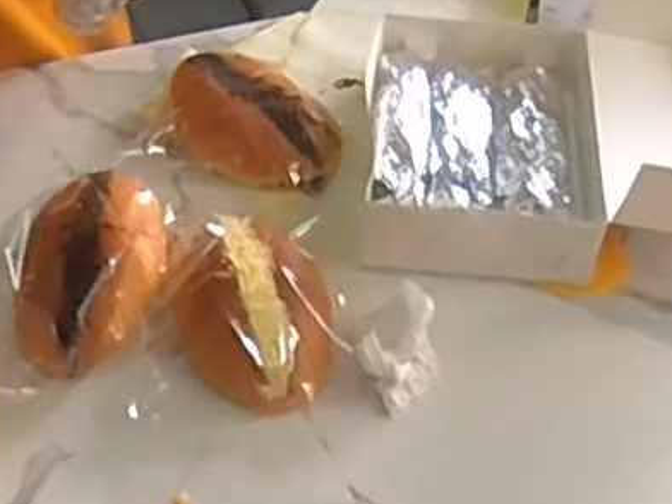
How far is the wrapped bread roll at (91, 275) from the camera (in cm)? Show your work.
Edge pixels: (139, 181), (32, 365)
Actual size ≈ 12.3 cm
Apparent size = √((139 - 32)² + (365 - 181)²) = 213 px
Focal length ≈ 1080 px
Depth = focal length · actual size / apparent size = 1080 · 12.3 / 213 = 62.4 cm
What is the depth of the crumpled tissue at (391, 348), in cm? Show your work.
Edge pixels: (403, 280), (403, 411)
Actual size ≈ 7.2 cm
Apparent size = 411 - 280 = 131 px
Depth = focal length · actual size / apparent size = 1080 · 7.2 / 131 = 59.4 cm
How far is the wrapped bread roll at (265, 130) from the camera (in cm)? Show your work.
Edge pixels: (167, 92), (341, 155)
Actual size ≈ 12.5 cm
Apparent size = √((341 - 167)² + (155 - 92)²) = 185 px
Depth = focal length · actual size / apparent size = 1080 · 12.5 / 185 = 73.0 cm
